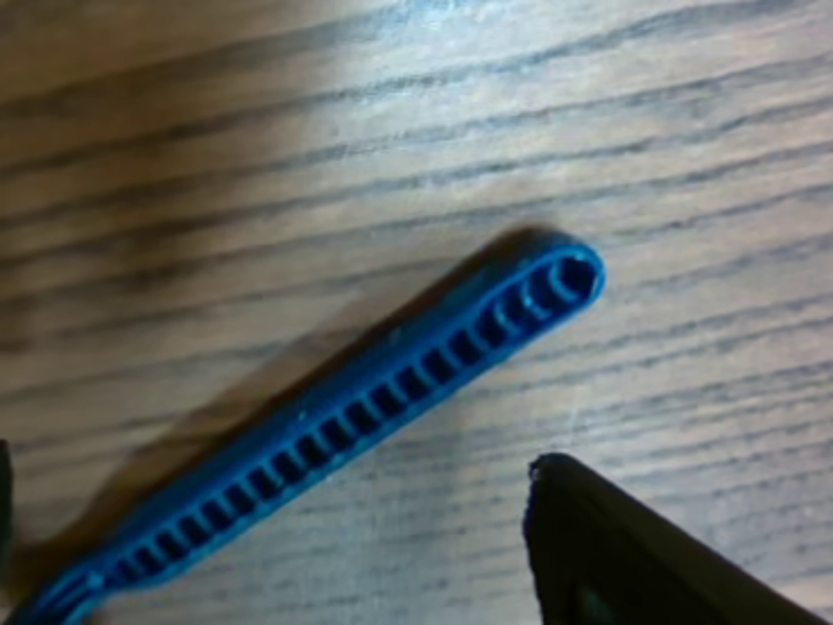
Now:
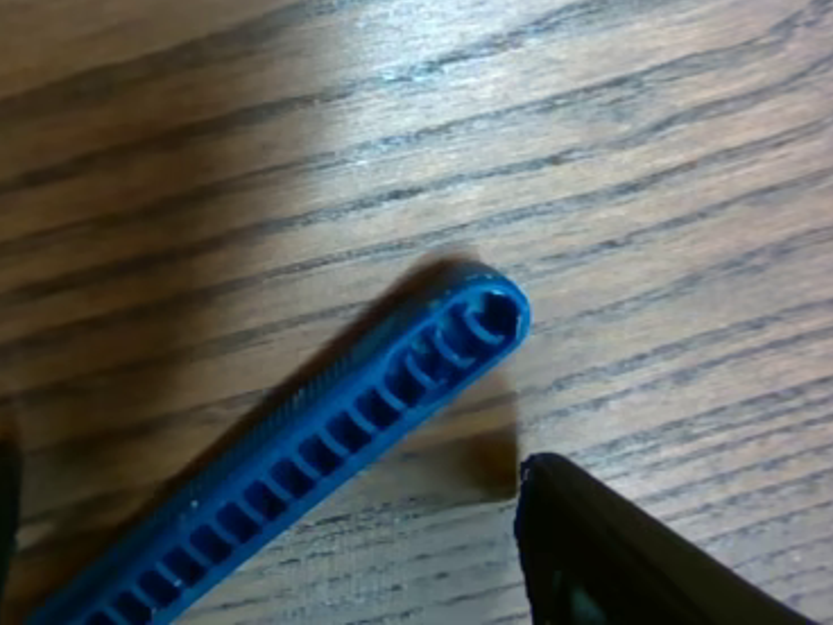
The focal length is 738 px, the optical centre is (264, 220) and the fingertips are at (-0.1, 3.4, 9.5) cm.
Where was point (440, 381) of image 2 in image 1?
[520, 329]
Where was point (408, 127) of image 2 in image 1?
[511, 111]
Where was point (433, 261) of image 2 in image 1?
[521, 228]
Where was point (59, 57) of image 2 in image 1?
[216, 28]
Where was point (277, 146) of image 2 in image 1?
[397, 118]
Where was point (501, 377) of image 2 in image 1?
[570, 331]
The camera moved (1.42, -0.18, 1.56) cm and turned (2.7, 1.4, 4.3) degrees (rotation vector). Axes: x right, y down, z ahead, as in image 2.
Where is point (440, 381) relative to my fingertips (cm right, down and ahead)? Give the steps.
In image 1: (520, 329)
Lens distortion: small
Without the rotation = (520, 329) rotated by (-2.7, -1.4, -4.3) degrees = (511, 345)
Shift in x = 511 - 440 = 71 px
Pixels from centre = 511 - 264 = 247 px
Depth = (focal length * move right - pixels from centre * move ahead) / shift = (738 * 1.42 - 247 * 1.56) / 71 = (1047.96 - 385.32) / 71 = 662.64 / 71 = 9.3 cm
Right of the camera = (x - centre x) * depth / focal length = (440 - 264) * 9.3 / 738 = 2.2 cm
Down from the camera = (y - centre y) * depth / focal length = (381 - 220) * 9.3 / 738 = 2.0 cm
Offset = (right, down, depth) - fingertips = (2.2, 2.0, 9.3) - (-0.1, 3.4, 9.5) = (2.3, -1.4, -0.2) cm
Between the fingers? maybe
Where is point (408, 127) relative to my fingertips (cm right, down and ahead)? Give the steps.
In image 1: (511, 111)
Lens distortion: small
Without the rotation = (511, 111) rotated by (-2.7, -1.4, -4.3) degrees = (482, 130)
Shift in x = 482 - 408 = 74 px
Pixels from centre = 482 - 264 = 218 px
Depth = (focal length * move right - pixels from centre * move ahead) / shift = (738 * 1.42 - 218 * 1.56) / 74 = (1047.96 - 340.08) / 74 = 707.88 / 74 = 9.6 cm
Right of the camera = (x - centre x) * depth / focal length = (408 - 264) * 9.6 / 738 = 1.9 cm
Down from the camera = (y - centre y) * depth / focal length = (127 - 220) * 9.6 / 738 = -1.2 cm
Offset = (right, down, depth) - fingertips = (1.9, -1.2, 9.6) - (-0.1, 3.4, 9.5) = (2.0, -4.6, 0.1) cm
Between the fingers? no
